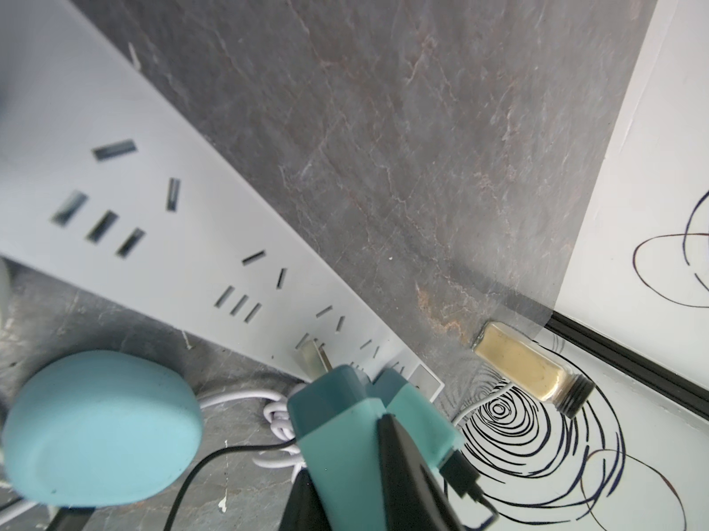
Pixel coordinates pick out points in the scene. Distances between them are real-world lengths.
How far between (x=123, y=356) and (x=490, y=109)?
19.0 cm

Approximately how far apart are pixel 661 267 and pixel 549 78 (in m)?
0.39

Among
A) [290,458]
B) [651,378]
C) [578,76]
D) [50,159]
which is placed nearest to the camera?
[50,159]

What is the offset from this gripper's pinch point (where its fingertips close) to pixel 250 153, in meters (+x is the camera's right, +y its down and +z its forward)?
(-0.028, -0.086, 0.003)

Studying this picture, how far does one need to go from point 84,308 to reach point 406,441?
10.1 centimetres

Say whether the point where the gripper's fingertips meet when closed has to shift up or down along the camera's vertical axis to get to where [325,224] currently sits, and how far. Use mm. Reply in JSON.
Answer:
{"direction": "up", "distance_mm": 68}

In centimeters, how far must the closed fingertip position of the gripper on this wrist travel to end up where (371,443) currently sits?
2.2

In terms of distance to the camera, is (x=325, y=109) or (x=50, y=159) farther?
(x=325, y=109)

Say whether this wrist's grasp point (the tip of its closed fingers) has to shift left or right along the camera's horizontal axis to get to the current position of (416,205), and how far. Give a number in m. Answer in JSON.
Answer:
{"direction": "right", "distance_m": 0.042}

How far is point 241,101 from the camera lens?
0.09 metres

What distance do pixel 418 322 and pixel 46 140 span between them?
25.4cm

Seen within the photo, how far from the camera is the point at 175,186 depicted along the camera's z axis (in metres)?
0.08

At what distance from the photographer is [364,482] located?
7.4cm

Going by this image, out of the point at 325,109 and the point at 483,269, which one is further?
the point at 483,269

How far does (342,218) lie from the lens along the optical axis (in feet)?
0.47

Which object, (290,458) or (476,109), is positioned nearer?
(476,109)

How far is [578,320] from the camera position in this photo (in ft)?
1.78

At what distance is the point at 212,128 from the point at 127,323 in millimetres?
67

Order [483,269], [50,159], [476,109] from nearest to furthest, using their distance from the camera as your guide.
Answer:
[50,159], [476,109], [483,269]

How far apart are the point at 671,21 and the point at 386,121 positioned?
344mm

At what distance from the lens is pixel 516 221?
0.838ft

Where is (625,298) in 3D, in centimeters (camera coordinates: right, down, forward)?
(39.7, 4.5, 47.5)

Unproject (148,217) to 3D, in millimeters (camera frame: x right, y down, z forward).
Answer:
(-57, -12, 78)

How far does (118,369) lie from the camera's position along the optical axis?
91 mm

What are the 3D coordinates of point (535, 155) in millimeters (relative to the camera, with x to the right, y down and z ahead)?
(122, -70, 215)

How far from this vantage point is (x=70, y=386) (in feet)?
0.27

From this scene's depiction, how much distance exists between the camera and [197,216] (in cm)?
9.0
